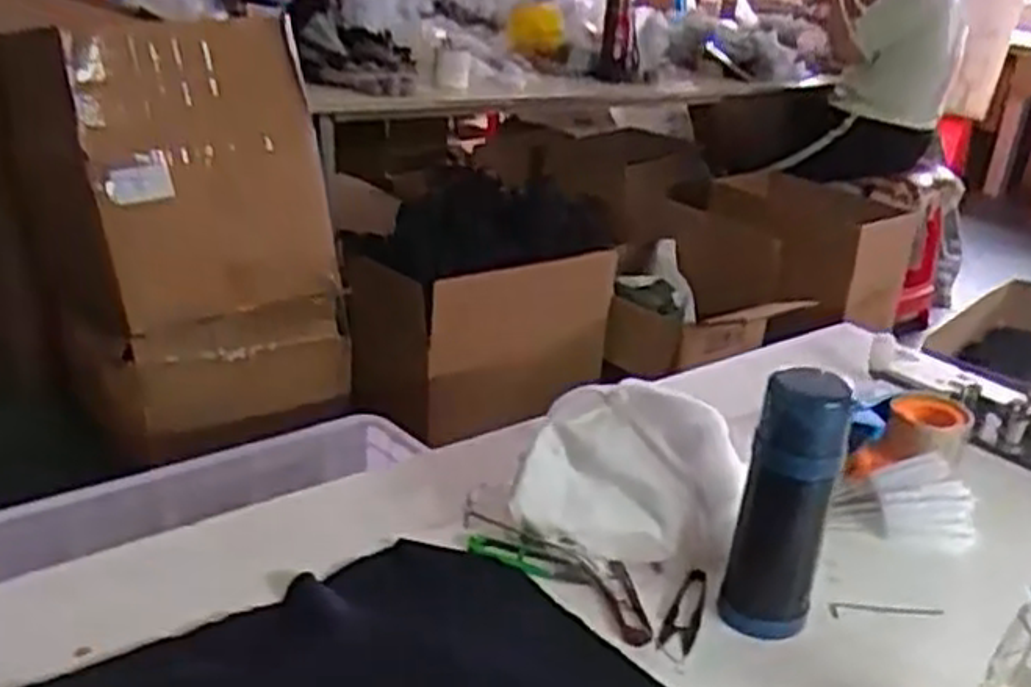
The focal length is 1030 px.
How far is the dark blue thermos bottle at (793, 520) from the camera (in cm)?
76.4
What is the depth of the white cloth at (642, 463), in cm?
84.1
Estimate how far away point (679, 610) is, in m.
0.78
